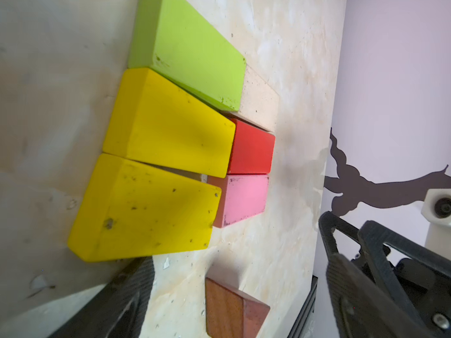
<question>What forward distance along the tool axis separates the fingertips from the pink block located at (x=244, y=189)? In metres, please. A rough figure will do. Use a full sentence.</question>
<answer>Moving straight along its axis, the tool tip reaches the level of the pink block located at (x=244, y=189) after 0.05 m.</answer>
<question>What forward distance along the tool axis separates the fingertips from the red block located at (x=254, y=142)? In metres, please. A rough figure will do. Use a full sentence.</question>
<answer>Moving straight along its axis, the tool tip reaches the level of the red block located at (x=254, y=142) after 0.07 m.</answer>
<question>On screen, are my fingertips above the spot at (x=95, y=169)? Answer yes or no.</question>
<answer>No.</answer>
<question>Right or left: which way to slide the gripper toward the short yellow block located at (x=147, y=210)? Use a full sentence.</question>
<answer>Relative to the end effector, the short yellow block located at (x=147, y=210) falls on the left.</answer>
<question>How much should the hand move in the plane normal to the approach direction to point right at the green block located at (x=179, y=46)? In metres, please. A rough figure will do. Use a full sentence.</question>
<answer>Aligning the claw with the green block located at (x=179, y=46) in the gripper frame takes 0.02 m left and 0.08 m up.</answer>
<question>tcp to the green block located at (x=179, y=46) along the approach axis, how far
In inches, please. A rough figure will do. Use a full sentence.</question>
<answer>The fingertips would draw level with the green block located at (x=179, y=46) after a forward move of 1 in.</answer>
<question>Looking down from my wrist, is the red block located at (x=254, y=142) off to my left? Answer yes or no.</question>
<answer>no</answer>
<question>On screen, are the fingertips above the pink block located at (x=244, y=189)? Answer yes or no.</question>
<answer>No.</answer>
